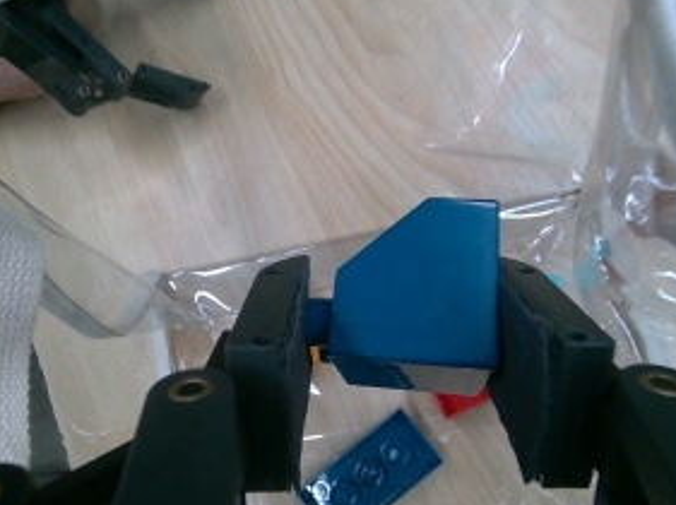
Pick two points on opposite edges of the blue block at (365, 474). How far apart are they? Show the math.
Actual size ~ 3.0 cm
Opposite edges: (348, 453), (389, 503)
Size in pixels = sqrt((389 - 348)**2 + (503 - 453)**2) = 65 px
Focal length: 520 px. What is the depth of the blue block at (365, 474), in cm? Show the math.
Depth = focal length * actual size / size in pixels = 520 * 3.0 / 65 = 24.0 cm
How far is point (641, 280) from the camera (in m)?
0.259
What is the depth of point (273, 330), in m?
0.078
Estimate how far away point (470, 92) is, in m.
0.291
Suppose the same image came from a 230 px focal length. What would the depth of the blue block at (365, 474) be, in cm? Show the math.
Depth = focal length * actual size / size in pixels = 230 * 3.0 / 65 = 10.6 cm
